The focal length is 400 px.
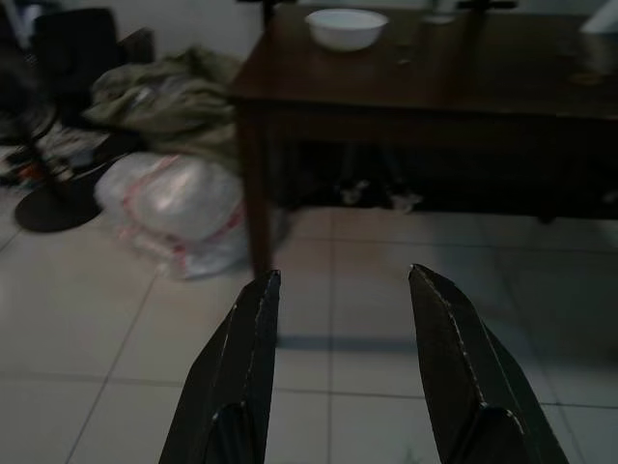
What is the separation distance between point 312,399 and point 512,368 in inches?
37.77

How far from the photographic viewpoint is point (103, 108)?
4.073 ft

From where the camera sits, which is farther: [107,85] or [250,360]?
[107,85]

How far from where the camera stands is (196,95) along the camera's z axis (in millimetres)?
1247

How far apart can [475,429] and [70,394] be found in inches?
44.36

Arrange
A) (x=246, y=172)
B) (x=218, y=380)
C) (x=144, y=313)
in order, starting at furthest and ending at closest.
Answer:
(x=144, y=313) > (x=246, y=172) > (x=218, y=380)

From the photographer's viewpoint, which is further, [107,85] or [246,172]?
[107,85]

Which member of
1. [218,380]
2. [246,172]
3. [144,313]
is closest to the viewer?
[218,380]

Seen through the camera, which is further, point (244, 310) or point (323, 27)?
point (323, 27)

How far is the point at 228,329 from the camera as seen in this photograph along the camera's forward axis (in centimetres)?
8.2

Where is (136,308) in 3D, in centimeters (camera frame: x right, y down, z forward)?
(-50.6, 22.7, 113.6)

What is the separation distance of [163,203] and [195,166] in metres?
0.14

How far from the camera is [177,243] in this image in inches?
46.77

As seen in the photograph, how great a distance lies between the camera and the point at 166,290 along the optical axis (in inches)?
46.90

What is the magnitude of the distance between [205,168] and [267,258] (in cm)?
43.3

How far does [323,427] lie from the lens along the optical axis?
2.972 ft

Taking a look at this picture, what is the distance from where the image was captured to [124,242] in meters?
1.31

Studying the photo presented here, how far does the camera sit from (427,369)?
9.3cm

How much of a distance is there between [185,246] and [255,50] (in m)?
0.62

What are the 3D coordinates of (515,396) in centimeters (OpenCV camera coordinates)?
(3.5, 2.9, 6.8)

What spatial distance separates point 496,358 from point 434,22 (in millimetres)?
1128

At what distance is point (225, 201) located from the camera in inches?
45.42

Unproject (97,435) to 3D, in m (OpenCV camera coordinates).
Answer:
(-0.482, 0.460, 0.882)
